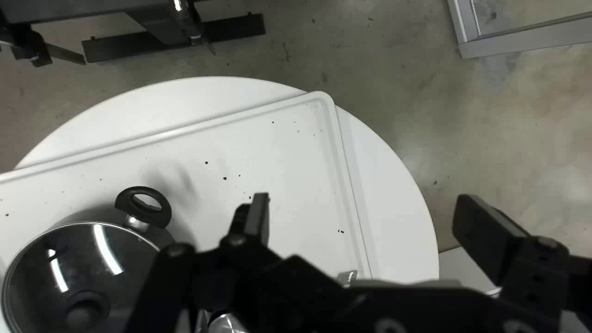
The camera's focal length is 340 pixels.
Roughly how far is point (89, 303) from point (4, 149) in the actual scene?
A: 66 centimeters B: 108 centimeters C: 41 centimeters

B

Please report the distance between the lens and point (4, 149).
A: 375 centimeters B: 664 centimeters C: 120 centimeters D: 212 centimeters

C

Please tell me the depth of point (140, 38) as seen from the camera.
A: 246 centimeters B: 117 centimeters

B

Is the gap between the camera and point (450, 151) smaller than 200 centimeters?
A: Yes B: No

A

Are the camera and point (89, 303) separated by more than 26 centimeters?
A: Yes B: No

A

